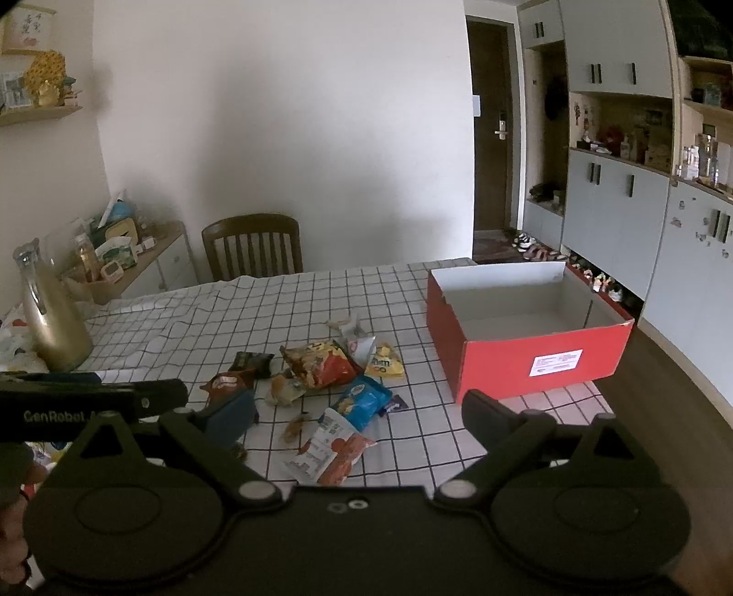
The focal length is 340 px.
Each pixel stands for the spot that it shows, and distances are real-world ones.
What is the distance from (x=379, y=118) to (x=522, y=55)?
2.223m

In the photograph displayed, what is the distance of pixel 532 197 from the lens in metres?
2.755

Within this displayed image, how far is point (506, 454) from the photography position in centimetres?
6.7

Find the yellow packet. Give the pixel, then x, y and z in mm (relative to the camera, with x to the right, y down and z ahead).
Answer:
(383, 361), at (35, 71, 488)

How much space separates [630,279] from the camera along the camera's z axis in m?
1.672

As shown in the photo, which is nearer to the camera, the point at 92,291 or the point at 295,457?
the point at 295,457

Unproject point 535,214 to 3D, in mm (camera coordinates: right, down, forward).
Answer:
(1582, -879, 2691)

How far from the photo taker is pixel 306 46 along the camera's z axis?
39.70 inches

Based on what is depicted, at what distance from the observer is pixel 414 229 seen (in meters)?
1.452

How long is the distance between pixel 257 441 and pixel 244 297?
41.9cm

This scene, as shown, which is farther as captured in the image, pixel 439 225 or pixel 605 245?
pixel 605 245

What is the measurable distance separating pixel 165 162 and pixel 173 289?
0.551m

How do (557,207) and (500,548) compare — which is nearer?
(500,548)

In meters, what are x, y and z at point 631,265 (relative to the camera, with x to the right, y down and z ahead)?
(1.720, -0.300, 1.639)

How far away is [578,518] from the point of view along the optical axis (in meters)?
0.041

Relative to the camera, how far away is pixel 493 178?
9.519ft

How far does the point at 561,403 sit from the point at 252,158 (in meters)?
1.316

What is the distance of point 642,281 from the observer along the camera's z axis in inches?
61.29
